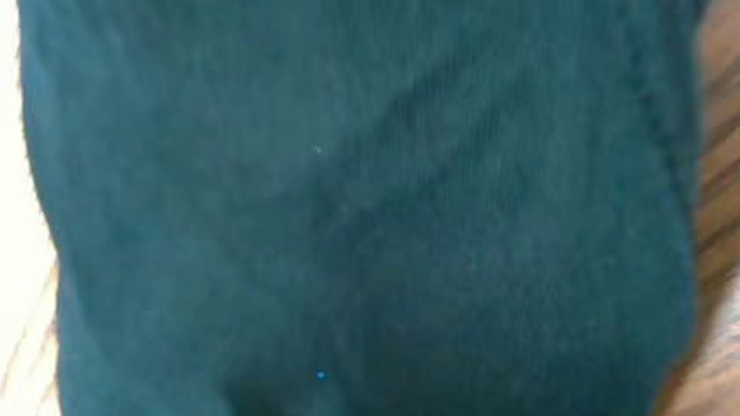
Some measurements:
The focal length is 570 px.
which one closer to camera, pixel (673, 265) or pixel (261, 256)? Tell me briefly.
Should be pixel (673, 265).
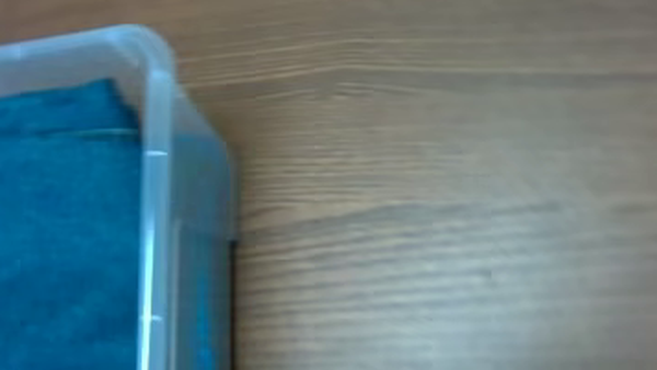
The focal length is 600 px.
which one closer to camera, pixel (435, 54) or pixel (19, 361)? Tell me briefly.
Should be pixel (19, 361).
